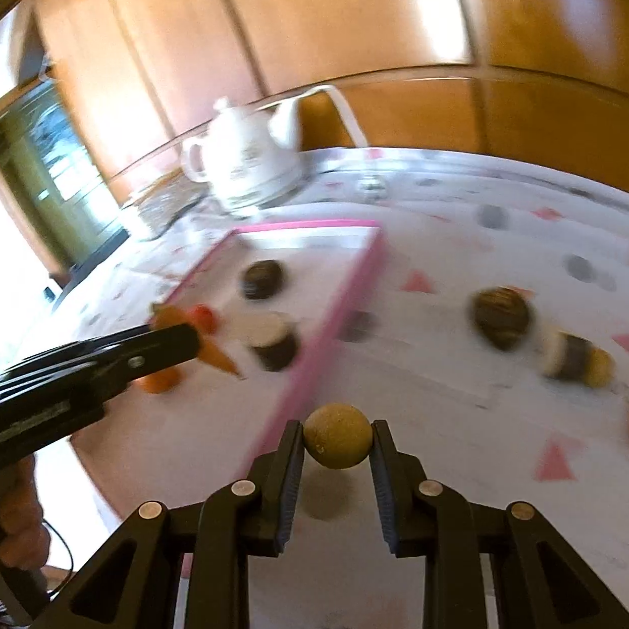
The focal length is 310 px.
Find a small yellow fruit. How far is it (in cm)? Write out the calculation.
Position in the image: (337, 436)
Endpoints: (303, 436), (372, 436)
Span in pixels = 372 - 303 = 69 px
Actual span ≈ 2.5 cm
Distance = focal length * actual span / span in pixels = 310 * 2.5 / 69 = 11.2 cm
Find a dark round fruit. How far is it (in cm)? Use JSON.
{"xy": [262, 281], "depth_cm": 25.7}
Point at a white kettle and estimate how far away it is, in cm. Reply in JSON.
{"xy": [248, 149], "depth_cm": 35.9}
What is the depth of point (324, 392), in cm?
19.7
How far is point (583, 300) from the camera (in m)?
0.19
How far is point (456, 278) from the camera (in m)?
0.23
